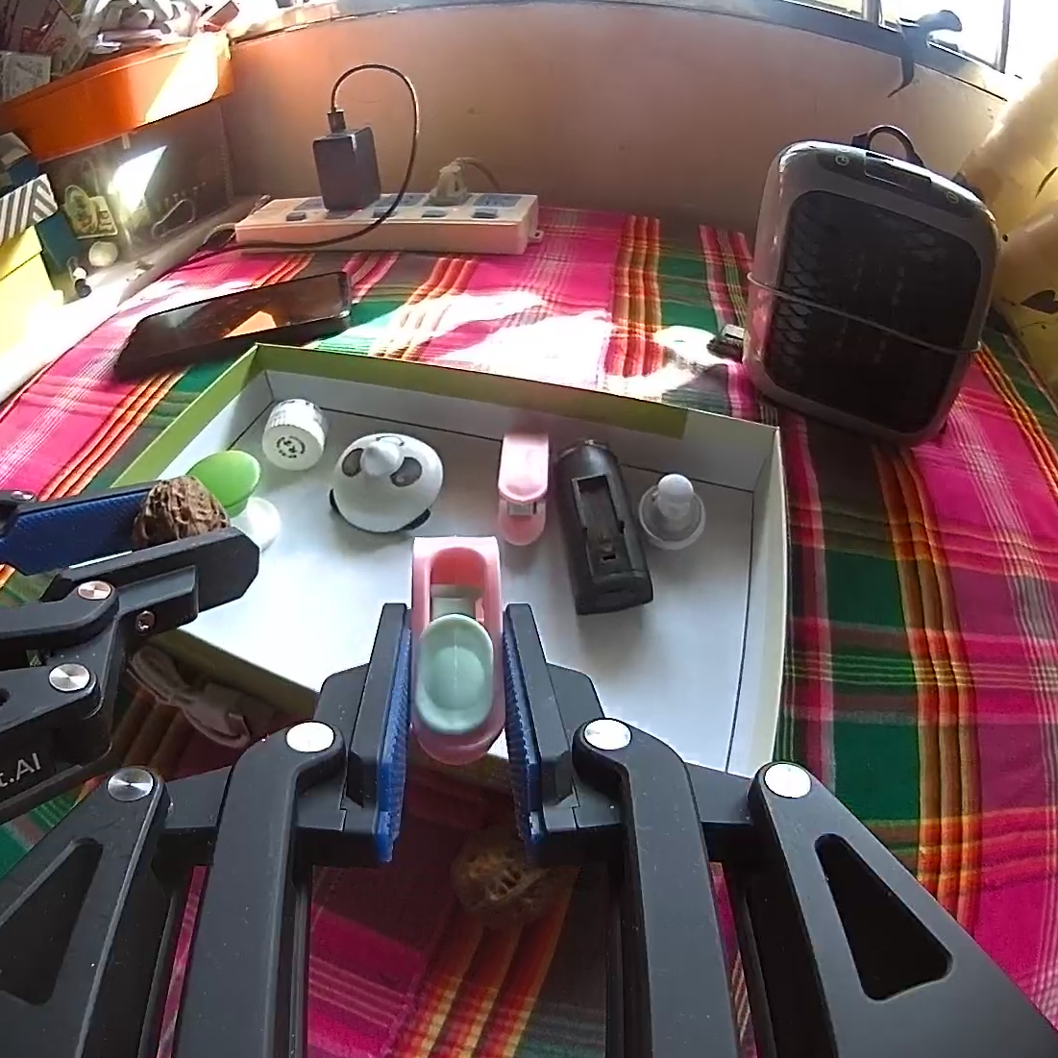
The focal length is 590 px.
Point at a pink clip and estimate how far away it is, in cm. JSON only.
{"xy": [526, 451], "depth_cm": 22.2}
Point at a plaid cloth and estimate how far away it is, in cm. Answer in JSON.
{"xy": [947, 547], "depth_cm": 19.3}
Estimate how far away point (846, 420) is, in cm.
23.9
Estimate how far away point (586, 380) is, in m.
0.29
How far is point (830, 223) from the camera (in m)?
0.20
